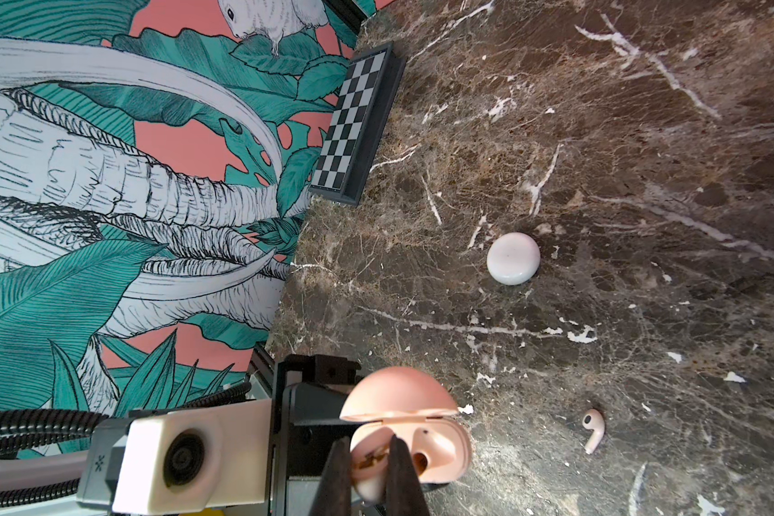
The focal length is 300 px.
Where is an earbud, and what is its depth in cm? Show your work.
Pixel: (593, 421)
Edge pixels: (592, 409), (595, 448)
Span in pixels = √((595 - 592)² + (448 - 409)²) = 39 px
True span ≈ 2.9 cm
Depth = focal length · true span / span in pixels = 300 · 2.9 / 39 = 22.3 cm
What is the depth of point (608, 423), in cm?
23.9
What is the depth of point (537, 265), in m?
0.294
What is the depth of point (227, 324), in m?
0.676
